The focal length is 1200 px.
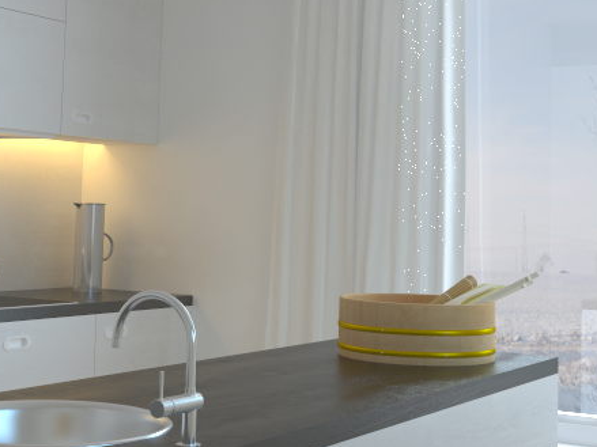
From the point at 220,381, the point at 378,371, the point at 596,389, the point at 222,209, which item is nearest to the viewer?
the point at 220,381

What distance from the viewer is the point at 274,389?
2321mm

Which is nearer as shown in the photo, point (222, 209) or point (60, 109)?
point (60, 109)

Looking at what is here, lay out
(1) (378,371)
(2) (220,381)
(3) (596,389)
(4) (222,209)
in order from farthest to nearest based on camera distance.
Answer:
(4) (222,209)
(3) (596,389)
(1) (378,371)
(2) (220,381)

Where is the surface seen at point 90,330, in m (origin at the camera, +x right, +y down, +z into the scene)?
(-0.73, 0.38, 4.27)

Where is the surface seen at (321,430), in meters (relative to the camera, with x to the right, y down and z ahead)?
(0.04, 0.33, 1.96)

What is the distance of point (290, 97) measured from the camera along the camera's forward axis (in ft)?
14.8

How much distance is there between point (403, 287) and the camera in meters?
4.25

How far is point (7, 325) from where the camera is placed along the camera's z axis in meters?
3.90

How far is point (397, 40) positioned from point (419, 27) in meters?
0.10

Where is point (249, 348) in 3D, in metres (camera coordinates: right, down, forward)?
(-0.19, 0.48, 4.68)

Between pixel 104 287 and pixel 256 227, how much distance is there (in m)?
0.78

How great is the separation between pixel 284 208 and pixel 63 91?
36.6 inches

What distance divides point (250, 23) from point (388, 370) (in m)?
2.34

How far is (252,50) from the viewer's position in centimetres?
469

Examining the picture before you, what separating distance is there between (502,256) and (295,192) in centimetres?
80

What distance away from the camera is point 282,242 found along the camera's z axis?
14.8ft

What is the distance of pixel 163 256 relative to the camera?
4.89 m

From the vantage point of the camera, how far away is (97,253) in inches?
190

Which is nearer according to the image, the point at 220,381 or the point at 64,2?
the point at 220,381

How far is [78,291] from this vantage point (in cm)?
481

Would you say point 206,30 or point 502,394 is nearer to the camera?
point 502,394

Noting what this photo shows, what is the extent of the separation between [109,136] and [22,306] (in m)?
0.90
